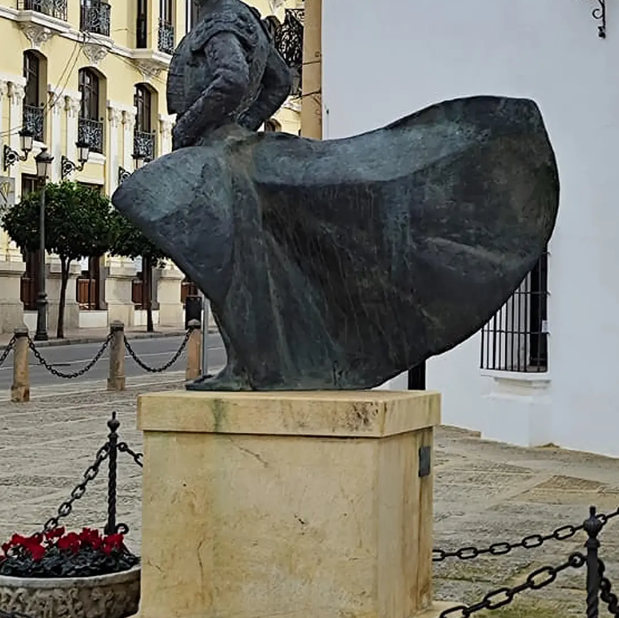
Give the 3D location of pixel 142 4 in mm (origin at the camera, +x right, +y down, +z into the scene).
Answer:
(-4957, -9032, 47822)

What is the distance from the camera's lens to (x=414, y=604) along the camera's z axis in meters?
6.30

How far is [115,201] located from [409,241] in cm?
117

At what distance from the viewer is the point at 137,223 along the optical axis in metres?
6.21

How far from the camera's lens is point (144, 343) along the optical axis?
37.6m

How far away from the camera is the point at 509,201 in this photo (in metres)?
6.39

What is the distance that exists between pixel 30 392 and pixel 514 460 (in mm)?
9636

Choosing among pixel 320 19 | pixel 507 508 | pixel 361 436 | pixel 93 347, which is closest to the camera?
pixel 361 436

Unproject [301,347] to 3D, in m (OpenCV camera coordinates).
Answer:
(-0.03, 0.15, 6.44)

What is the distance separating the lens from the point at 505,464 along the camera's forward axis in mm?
13362

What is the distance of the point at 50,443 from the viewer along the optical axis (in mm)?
14999

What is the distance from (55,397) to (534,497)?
10.8 metres

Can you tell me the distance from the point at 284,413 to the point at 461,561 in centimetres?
287

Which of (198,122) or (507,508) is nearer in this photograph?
(198,122)

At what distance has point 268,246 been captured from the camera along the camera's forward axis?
254 inches

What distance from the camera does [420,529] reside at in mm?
6346

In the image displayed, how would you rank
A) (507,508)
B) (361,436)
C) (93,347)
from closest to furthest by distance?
(361,436), (507,508), (93,347)

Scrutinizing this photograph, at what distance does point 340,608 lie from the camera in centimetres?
591

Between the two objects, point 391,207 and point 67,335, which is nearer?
point 391,207

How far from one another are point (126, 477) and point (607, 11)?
5.75 metres

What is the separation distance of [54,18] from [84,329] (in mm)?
8392

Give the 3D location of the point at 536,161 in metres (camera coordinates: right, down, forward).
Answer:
(0.90, -0.58, 6.40)
